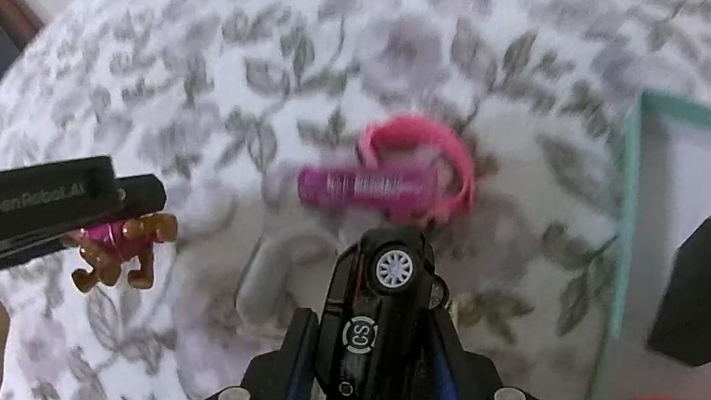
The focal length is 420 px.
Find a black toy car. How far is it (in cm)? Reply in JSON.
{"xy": [386, 288], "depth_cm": 10.1}
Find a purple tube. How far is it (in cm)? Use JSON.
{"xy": [390, 188], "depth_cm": 17.7}
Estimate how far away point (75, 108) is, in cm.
34.3
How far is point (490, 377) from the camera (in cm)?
8.7
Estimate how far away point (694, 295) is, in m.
0.114
